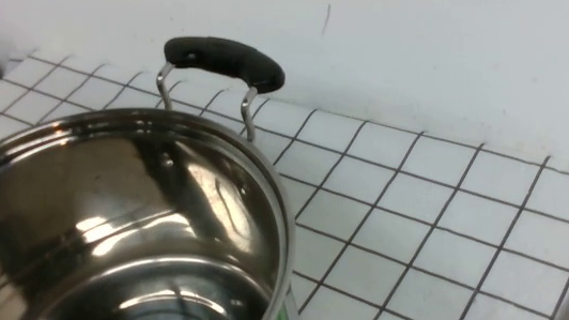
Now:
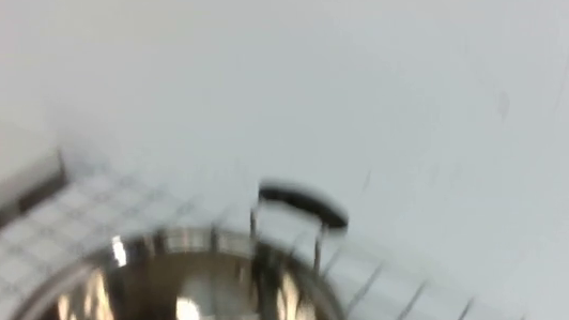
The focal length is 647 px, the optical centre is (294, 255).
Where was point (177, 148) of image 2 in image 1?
[94, 13]
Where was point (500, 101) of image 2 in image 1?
out of view
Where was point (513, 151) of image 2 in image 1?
out of view
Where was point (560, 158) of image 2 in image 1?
out of view
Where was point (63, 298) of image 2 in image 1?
out of view
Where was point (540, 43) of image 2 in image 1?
out of view
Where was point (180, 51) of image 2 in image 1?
out of view
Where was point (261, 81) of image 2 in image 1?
out of view
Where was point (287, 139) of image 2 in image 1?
out of view
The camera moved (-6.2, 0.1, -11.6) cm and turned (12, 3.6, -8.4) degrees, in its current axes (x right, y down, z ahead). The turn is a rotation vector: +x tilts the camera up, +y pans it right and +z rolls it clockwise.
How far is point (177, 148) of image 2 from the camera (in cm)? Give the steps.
Match in image 1: (94, 13)
Lens distortion: small
With the camera's turn undone = (94, 13) rotated by (-12, -3.6, 8.4) degrees = (88, 127)
Disparity in x = 88 − 177 = -89 px
Pixels from centre = 88 − 294 = -206 px
Depth = (focal length × move right − pixels from centre × move ahead) / disparity = (647 × (-6.2) − (-206) × (-11.6)) / (-89) = (-4011.4 − 2389.6) / (-89) = -6401 / (-89) = 71.9 cm
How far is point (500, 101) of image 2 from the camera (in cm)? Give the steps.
Match in image 1: out of view, so can't triangulate
Depth ≈ 49.9 cm
